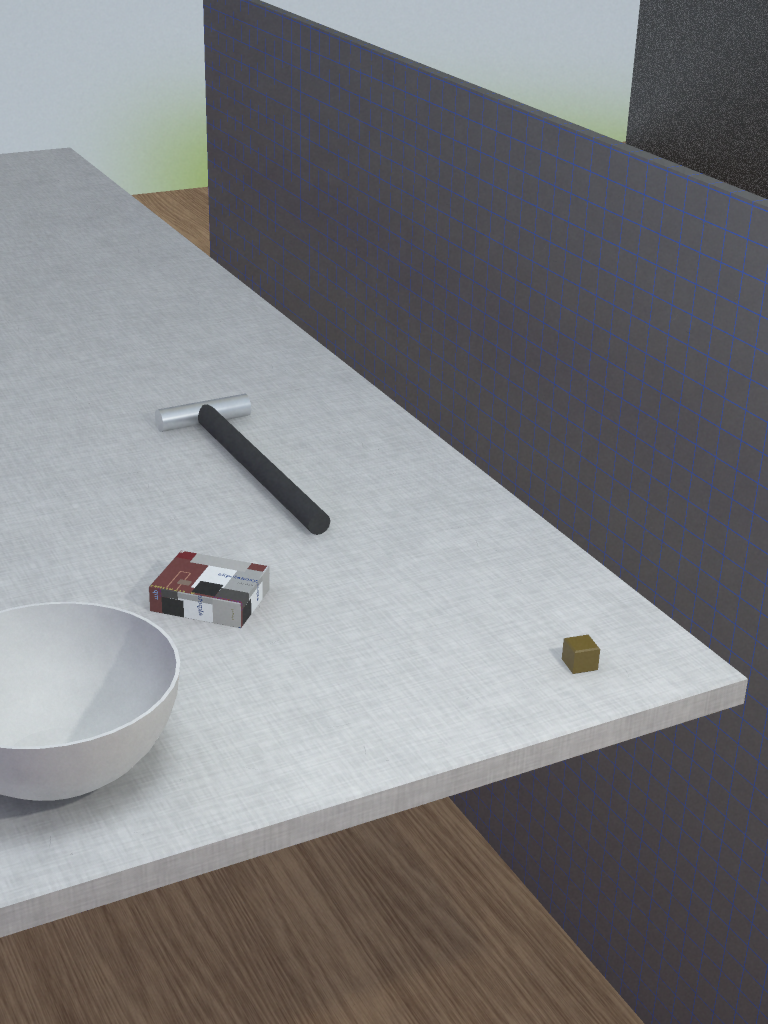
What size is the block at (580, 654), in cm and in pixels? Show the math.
Actual size ≈ 3.2 cm
Edges: (562, 654), (599, 654)
Size in the image = 599 - 562 = 37 px
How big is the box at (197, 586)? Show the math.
Actual size ≈ 9.9 cm
Edges: (155, 579), (262, 598)
Size in the image = √((262 - 155)² + (598 - 579)²) = 109 px
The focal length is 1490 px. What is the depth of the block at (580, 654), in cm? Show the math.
Distance = focal length × actual size / size in the image = 1490 × 3.2 / 37 = 128.9 cm
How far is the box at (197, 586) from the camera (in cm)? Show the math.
Distance = focal length × actual size / size in the image = 1490 × 9.9 / 109 = 135.3 cm
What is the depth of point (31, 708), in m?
1.207
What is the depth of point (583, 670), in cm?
129.7
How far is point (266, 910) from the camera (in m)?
2.312
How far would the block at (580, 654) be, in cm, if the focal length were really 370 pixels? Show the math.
Distance = focal length × actual size / size in the image = 370 × 3.2 / 37 = 32.0 cm
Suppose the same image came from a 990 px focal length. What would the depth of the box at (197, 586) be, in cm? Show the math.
Distance = focal length × actual size / size in the image = 990 × 9.9 / 109 = 89.9 cm
